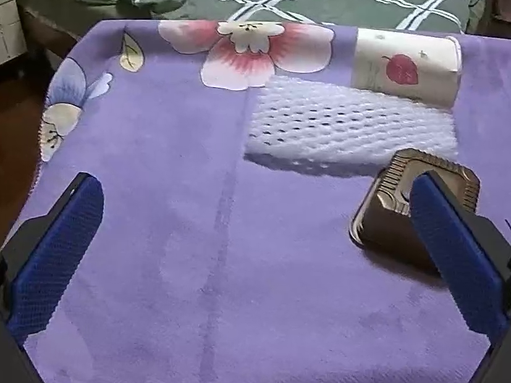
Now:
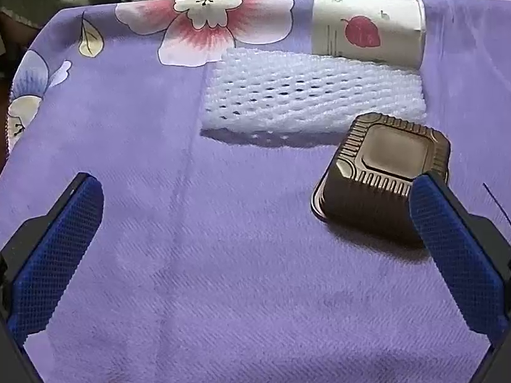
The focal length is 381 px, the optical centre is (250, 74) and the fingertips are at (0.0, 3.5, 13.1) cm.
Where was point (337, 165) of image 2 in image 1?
[378, 196]
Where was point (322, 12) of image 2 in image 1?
[366, 49]
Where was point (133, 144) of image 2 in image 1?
[176, 162]
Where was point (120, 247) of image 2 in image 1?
[164, 262]
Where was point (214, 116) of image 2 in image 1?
[258, 141]
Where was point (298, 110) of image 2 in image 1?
[339, 141]
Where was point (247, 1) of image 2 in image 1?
[289, 29]
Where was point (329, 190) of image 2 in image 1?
[368, 219]
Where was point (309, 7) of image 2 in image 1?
[351, 41]
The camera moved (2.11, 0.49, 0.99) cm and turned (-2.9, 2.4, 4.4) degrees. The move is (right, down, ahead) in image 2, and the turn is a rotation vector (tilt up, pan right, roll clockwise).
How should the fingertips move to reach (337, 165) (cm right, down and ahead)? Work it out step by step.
Same point in image 1: (378, 196)
Lens distortion: too large to triangulate
Estimated depth: about 17.8 cm
Right of the camera: about 4.2 cm
Down from the camera: about 4.4 cm
From the fingertips = (right, down, depth) - fingertips = (4.2, 4.4, 17.8) - (0.0, 3.5, 13.1) = (4.2, 0.9, 4.7) cm
Between the fingers? no
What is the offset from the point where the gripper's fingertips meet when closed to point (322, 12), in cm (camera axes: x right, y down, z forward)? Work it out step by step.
Same point in image 1: (366, 49)
Lens distortion: too large to triangulate
Estimated depth: about 27.6 cm
Right of the camera = (x - centre x) * depth / focal length = (322 - 250) * 27.6 / 381 = 5.2 cm
Down from the camera = (y - centre y) * depth / focal length = (12 - 74) * 27.6 / 381 = -4.5 cm
From the fingertips = (right, down, depth) - fingertips = (5.2, -4.5, 27.6) - (0.0, 3.5, 13.1) = (5.2, -8.0, 14.5) cm
Between the fingers? no
